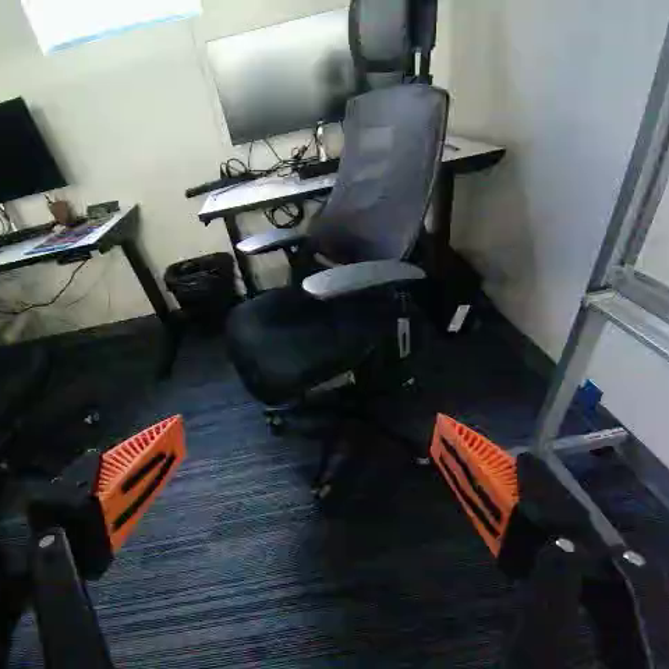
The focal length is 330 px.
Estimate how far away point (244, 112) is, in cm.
141.9
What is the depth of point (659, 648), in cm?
7.3
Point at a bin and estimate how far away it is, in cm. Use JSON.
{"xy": [202, 286], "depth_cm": 183.8}
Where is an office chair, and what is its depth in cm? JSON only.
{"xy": [365, 239], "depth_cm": 87.0}
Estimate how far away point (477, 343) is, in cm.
156.1
